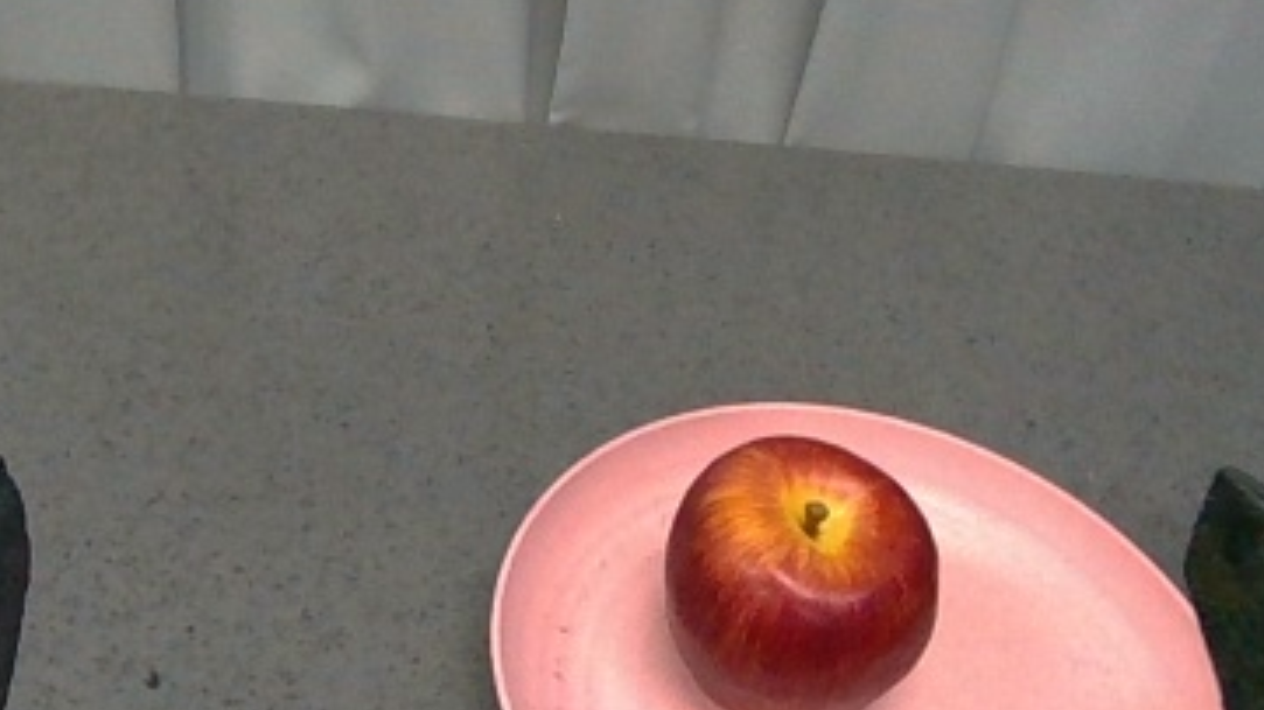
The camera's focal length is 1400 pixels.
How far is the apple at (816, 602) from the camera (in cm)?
38.5
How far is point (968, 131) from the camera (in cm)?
73.4
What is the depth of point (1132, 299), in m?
0.646
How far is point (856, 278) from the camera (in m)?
0.645
